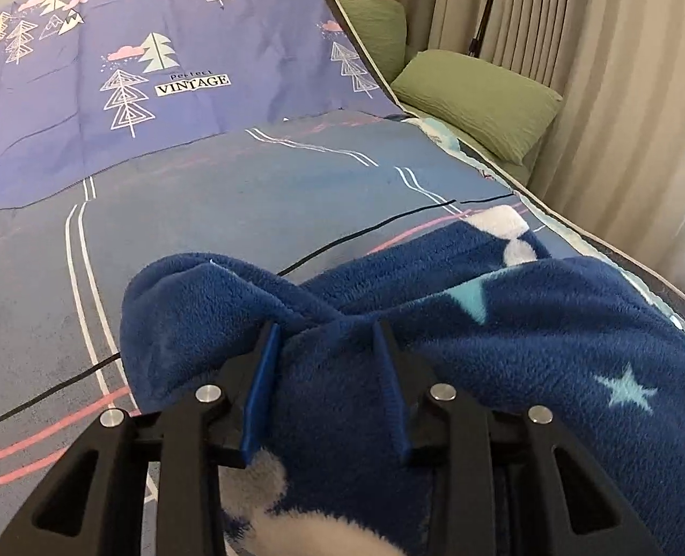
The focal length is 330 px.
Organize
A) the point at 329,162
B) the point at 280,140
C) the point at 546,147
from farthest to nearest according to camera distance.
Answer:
the point at 546,147 > the point at 280,140 > the point at 329,162

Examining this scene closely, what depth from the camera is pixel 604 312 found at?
0.352 ft

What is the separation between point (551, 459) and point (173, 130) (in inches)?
24.94

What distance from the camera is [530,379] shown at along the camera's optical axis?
0.294ft

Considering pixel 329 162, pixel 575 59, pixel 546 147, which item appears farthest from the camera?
pixel 546 147

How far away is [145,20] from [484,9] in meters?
1.116

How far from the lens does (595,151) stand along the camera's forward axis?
0.789 meters

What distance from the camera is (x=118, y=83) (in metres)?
0.458

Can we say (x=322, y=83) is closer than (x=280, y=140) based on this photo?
No

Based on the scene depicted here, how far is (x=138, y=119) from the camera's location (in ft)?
1.509

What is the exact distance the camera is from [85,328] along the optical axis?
0.144 metres

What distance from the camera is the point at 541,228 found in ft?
1.371

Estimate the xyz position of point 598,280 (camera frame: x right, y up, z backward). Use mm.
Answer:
(121, -4, -121)

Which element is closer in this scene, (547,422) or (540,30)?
(547,422)

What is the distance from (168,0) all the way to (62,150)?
0.549m

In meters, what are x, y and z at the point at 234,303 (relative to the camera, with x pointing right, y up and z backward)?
(-0.039, -0.010, -0.114)

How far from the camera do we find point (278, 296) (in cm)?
12.6

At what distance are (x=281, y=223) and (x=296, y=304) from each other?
12.7 centimetres

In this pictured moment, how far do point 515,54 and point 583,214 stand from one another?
23.72 inches

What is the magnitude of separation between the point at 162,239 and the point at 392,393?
195 mm

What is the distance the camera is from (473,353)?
0.103 metres

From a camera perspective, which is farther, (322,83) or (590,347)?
(322,83)

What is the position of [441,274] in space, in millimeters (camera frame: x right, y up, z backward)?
(50, 1, -163)
